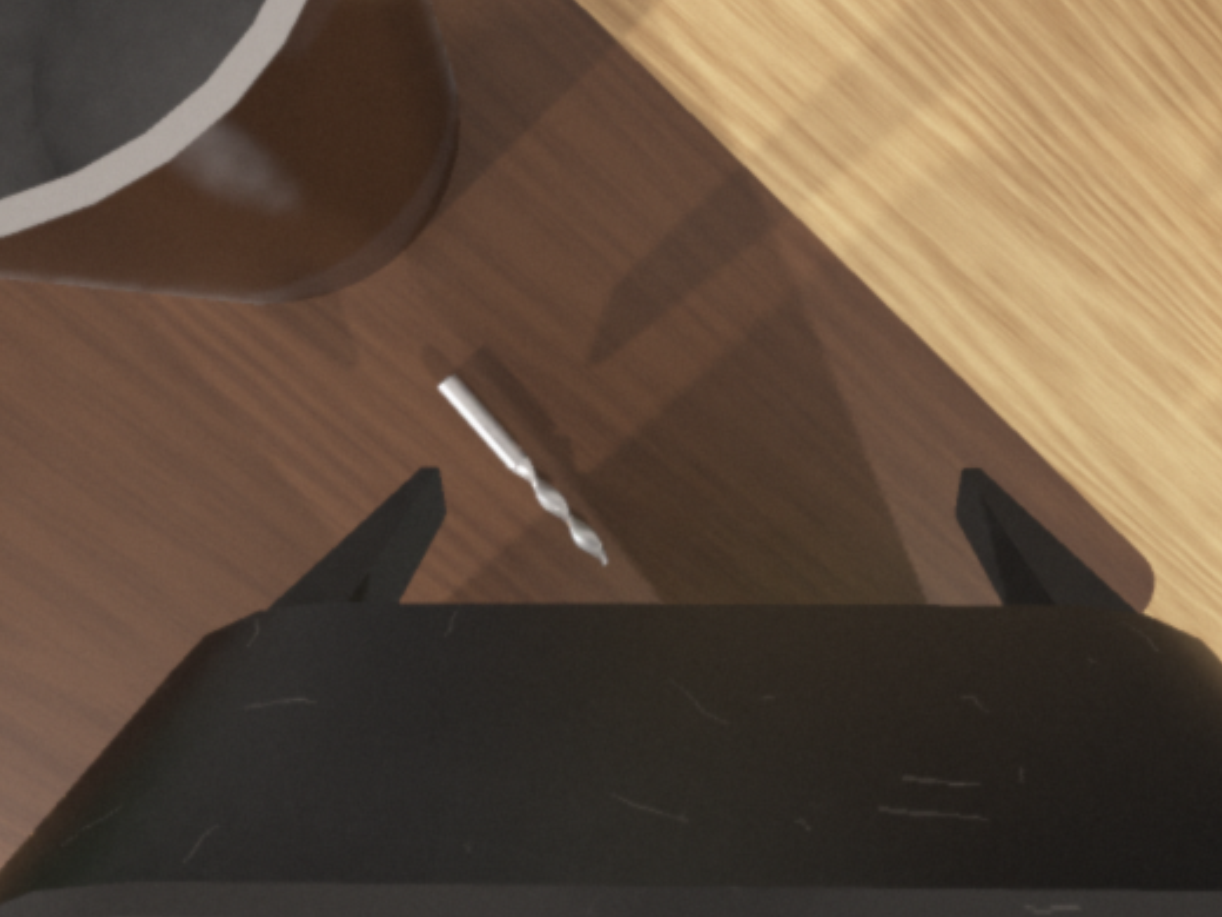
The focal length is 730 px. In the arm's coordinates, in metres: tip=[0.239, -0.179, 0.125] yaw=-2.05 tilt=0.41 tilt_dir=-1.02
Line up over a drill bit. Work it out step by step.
Drill bit: at (518, 462)
Spot straight below the gripper: (671, 462)
Gap right in the image ≈ -0.037 m
Gap up in the image ≈ 0.002 m
Image right, in the arm's axes = (cos(yaw), sin(yaw)) = (cos(-2.05), sin(-2.05)) = (-0.461, -0.887)
Image up, in the arm's axes = (-sin(yaw), cos(yaw)) = (0.887, -0.461)
Move = gap right × image right + gap up × image up = -0.037 × (-0.461, -0.887) + 0.002 × (0.887, -0.461) = (0.019, 0.032) m
New position = tip + move = (0.239, -0.179) + (0.019, 0.032) = (0.258, -0.147) m
Length of the move = √(0.019² + 0.032²) = 0.037 m
Already lined up (within 0.02 m)? 0.037 ≥ 0.02, so no
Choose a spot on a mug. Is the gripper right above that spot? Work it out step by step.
Mug: at (142, 8)
Spot straight below the gripper: (671, 462)
Gap right in the image ≈ -0.113 m
Gap up in the image ≈ 0.100 m
Image right, in the arm's axes = (cos(yaw), sin(yaw)) = (cos(-2.05), sin(-2.05)) = (-0.461, -0.887)
Image up, in the arm's axes = (-sin(yaw), cos(yaw)) = (0.887, -0.461)
Move = gap right × image right + gap up × image up = -0.113 × (-0.461, -0.887) + 0.100 × (0.887, -0.461) = (0.141, 0.054) m
New position = tip + move = (0.239, -0.179) + (0.141, 0.054) = (0.380, -0.125) m
Length of the move = √(0.141² + 0.054²) = 0.151 m
Lined up (within 0.02 m)? 0.151 ≥ 0.02, so no
